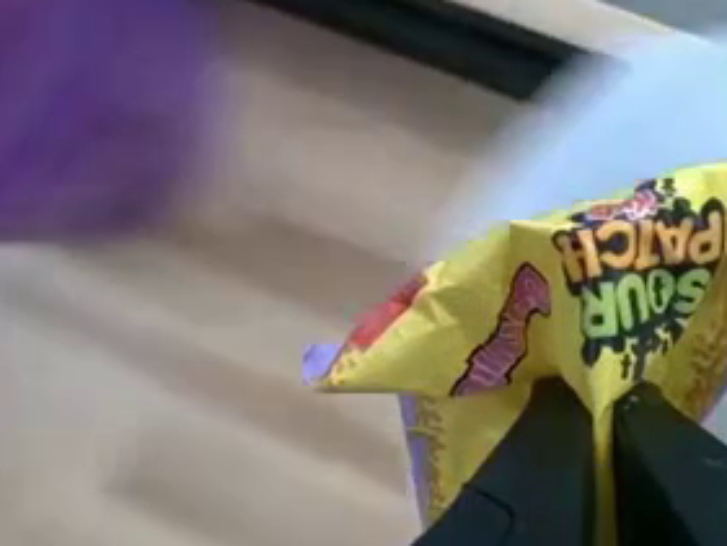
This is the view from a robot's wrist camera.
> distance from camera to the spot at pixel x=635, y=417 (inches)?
Looks like 3.4 inches.
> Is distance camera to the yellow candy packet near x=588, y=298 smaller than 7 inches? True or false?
True
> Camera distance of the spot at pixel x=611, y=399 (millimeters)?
Estimated at 91 millimeters.
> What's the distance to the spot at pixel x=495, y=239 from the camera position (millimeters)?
99 millimeters or so.
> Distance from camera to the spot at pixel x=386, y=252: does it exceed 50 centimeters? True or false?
False
